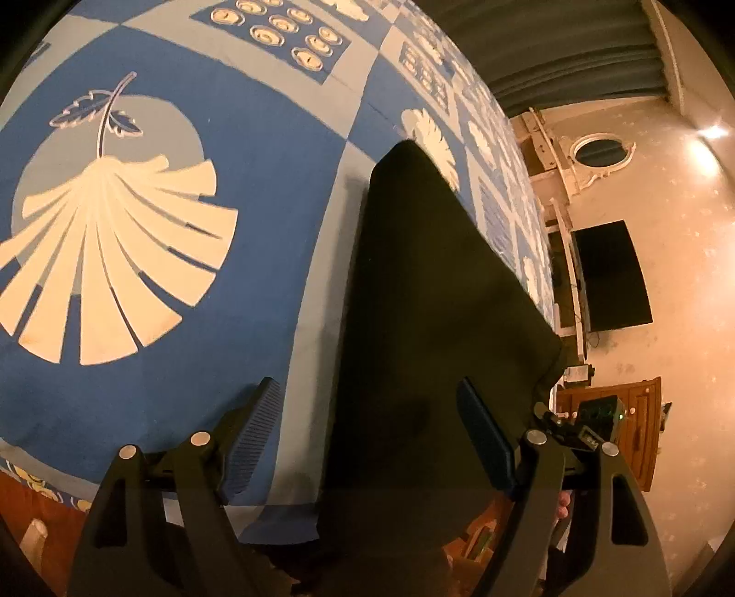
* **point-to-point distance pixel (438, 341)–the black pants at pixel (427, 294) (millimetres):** 28
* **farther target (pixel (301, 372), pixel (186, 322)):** pixel (301, 372)
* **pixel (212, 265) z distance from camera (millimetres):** 109
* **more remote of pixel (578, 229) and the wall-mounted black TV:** pixel (578, 229)
